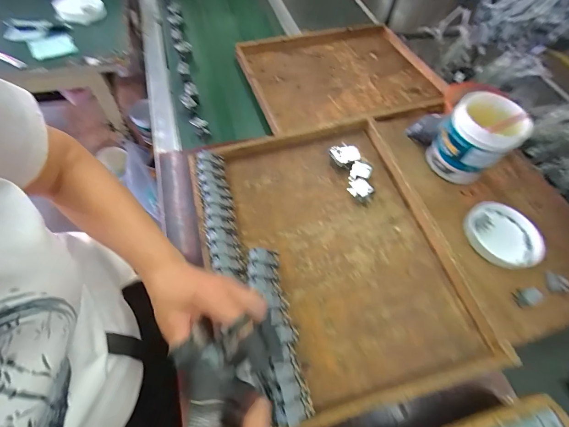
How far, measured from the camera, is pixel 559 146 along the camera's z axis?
88.8 cm

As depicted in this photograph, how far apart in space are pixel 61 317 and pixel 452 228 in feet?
1.875

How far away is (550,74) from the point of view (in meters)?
0.986

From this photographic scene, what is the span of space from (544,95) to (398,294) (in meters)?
1.148

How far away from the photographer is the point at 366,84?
0.755m

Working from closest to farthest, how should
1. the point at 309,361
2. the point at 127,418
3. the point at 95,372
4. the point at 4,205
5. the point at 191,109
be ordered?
the point at 4,205 → the point at 95,372 → the point at 127,418 → the point at 309,361 → the point at 191,109

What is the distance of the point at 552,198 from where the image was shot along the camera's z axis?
0.561m

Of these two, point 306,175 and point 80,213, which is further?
point 306,175

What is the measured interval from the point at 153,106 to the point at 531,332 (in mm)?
878

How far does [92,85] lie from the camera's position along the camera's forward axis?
0.752m

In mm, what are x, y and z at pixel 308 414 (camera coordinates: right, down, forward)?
(31, 261, 363)

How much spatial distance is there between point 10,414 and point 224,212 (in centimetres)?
35.0

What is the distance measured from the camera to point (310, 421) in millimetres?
360

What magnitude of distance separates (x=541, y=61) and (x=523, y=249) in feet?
2.815

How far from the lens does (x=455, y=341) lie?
41.4 centimetres

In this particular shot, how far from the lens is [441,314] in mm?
432

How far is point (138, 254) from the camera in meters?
0.322

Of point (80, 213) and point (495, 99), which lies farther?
point (495, 99)

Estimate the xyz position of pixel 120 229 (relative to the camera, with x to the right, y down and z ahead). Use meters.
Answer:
(-0.191, 0.019, 0.325)

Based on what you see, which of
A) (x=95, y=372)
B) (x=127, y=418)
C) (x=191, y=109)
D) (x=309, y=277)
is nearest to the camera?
(x=95, y=372)

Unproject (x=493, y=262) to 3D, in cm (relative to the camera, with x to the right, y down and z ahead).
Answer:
(36.5, 8.6, 48.9)

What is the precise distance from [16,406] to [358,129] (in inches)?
24.57

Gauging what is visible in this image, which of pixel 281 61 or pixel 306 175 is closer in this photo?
pixel 306 175
